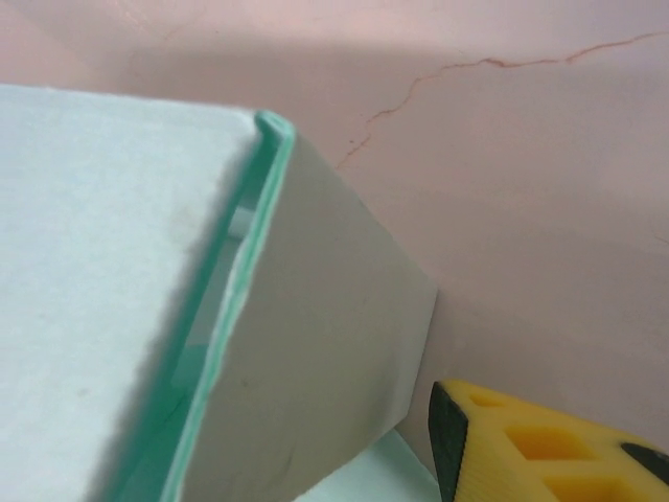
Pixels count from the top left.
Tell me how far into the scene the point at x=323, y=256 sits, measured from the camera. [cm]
Looks like 6.0 centimeters.

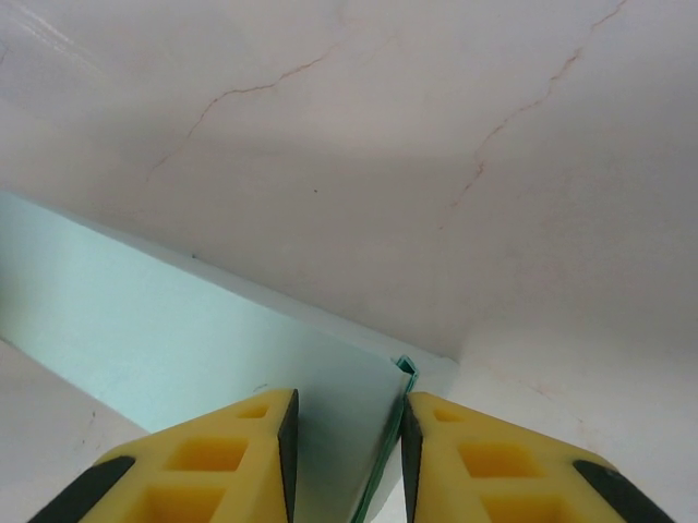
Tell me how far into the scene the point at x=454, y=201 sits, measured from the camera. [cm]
Looks like 19.4 centimeters.

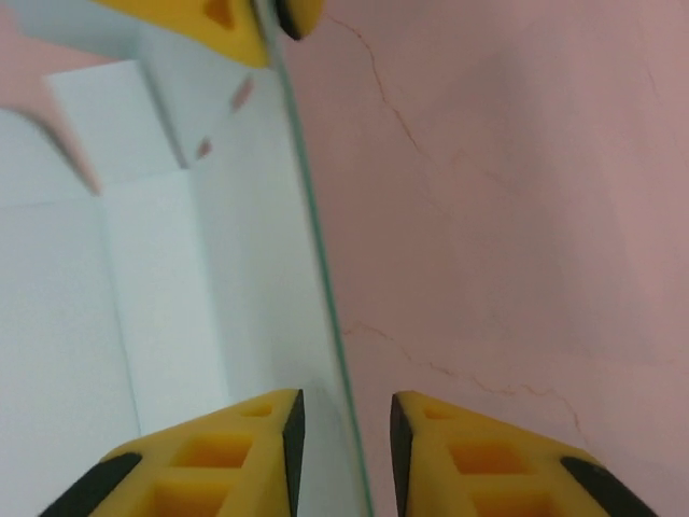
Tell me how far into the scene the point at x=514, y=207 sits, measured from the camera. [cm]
Looks like 25.3 centimeters.

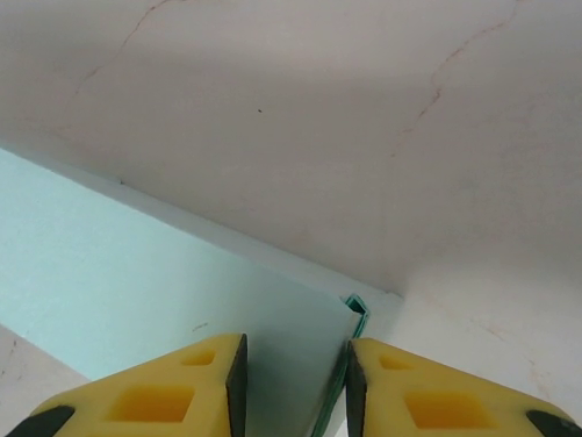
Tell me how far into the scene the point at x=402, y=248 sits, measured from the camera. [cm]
Looks like 18.8 centimeters.

